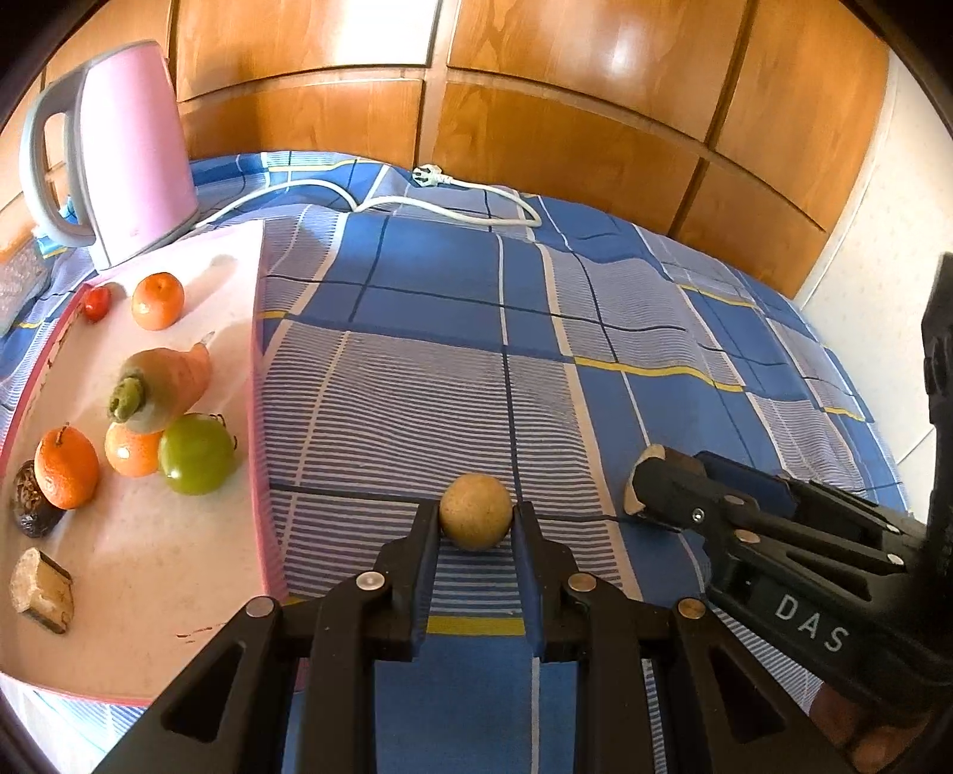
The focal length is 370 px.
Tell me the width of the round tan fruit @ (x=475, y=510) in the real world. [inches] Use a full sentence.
Side to side, the width of the round tan fruit @ (x=475, y=510) is about 0.9 in.
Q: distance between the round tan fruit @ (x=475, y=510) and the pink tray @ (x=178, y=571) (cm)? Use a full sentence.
Going straight from the round tan fruit @ (x=475, y=510) to the pink tray @ (x=178, y=571) covers 11.9 cm.
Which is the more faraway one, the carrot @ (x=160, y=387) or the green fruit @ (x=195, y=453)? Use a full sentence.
Comparing how far the carrot @ (x=160, y=387) and the green fruit @ (x=195, y=453) are from the camera, the farther is the green fruit.
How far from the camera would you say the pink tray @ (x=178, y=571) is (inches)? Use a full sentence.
The pink tray @ (x=178, y=571) has a depth from the camera of 3.8 in.
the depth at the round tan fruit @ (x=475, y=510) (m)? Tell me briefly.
The round tan fruit @ (x=475, y=510) sits 0.111 m from the camera.
